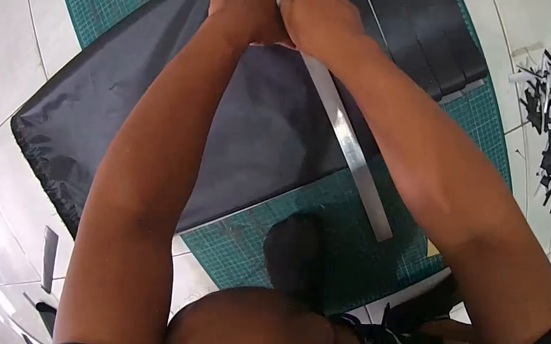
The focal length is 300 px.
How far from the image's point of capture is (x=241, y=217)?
492mm

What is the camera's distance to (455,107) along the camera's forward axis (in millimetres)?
410

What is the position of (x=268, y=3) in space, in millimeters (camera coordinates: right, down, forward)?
(-10, -200, 317)

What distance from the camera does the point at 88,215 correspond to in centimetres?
18.2

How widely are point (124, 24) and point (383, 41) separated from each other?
396 mm

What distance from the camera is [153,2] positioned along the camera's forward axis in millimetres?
374

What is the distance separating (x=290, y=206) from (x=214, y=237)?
0.147 m

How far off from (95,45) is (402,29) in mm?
477

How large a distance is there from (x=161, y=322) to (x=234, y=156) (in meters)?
0.299

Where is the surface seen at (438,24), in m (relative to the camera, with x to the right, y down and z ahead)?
(0.243, -0.214, 0.359)

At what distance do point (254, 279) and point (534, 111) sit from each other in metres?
0.617

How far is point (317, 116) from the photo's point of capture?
0.422 metres

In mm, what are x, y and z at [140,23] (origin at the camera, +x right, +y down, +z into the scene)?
(-208, -217, 381)

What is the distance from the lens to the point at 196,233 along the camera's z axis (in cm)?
51.4

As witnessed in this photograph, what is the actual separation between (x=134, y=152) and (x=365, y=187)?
1.153ft

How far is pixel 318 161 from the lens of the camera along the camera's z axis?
1.466 feet

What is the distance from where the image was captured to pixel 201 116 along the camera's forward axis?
0.817 feet

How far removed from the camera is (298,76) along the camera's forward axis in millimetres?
401
